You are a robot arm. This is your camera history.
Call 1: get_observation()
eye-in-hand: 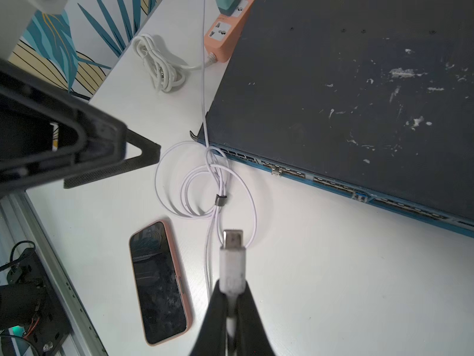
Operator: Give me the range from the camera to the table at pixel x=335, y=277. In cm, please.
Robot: 23.6 cm.
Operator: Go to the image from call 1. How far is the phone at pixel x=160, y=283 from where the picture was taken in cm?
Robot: 29.0 cm.
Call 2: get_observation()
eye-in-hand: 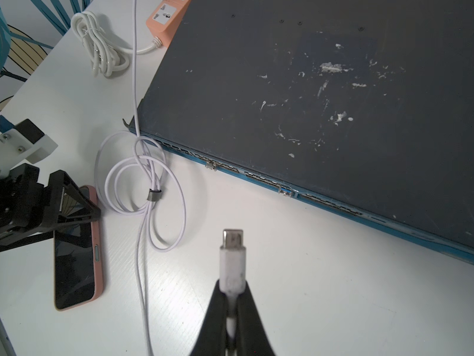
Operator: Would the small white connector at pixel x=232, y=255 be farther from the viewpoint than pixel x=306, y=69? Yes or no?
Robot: No.
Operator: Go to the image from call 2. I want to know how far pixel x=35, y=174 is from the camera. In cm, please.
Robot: 20.6 cm.
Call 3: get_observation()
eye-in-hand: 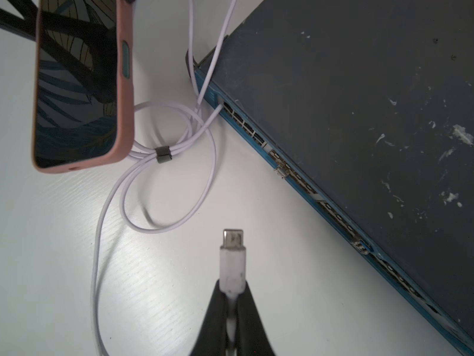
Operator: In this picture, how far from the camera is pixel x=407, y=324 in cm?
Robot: 22.2 cm.
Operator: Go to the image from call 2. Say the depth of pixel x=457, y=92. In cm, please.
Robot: 19.1 cm.
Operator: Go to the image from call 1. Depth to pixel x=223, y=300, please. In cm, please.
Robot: 7.8 cm.
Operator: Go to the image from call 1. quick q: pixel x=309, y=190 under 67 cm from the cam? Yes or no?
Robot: Yes.
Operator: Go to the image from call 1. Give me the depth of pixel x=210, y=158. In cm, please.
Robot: 30.2 cm.
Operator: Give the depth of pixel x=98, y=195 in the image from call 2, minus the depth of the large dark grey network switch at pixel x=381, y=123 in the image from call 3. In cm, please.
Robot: 10.6 cm.
